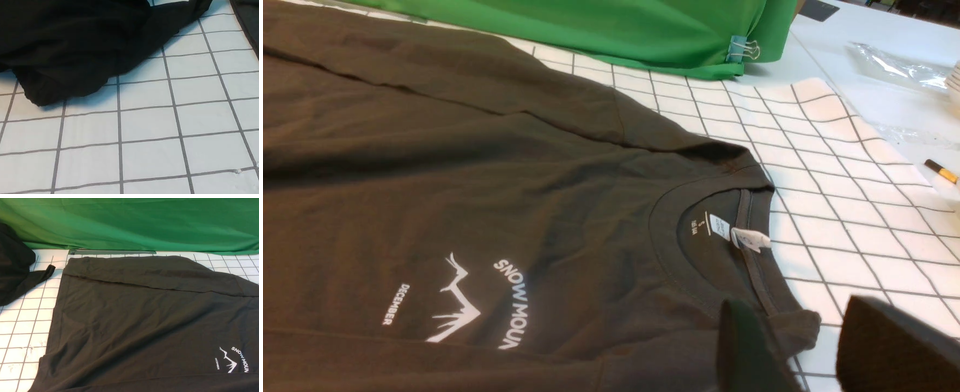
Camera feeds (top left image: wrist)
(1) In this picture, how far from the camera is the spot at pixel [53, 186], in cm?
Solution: 30.1 centimetres.
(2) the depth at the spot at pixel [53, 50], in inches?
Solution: 13.5 inches.
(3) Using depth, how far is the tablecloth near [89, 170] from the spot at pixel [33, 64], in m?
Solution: 0.102 metres.
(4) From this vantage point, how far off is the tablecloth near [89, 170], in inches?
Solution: 12.2 inches.
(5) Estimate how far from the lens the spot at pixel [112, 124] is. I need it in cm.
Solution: 34.8 centimetres.
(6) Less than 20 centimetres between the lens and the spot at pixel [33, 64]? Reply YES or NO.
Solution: NO.
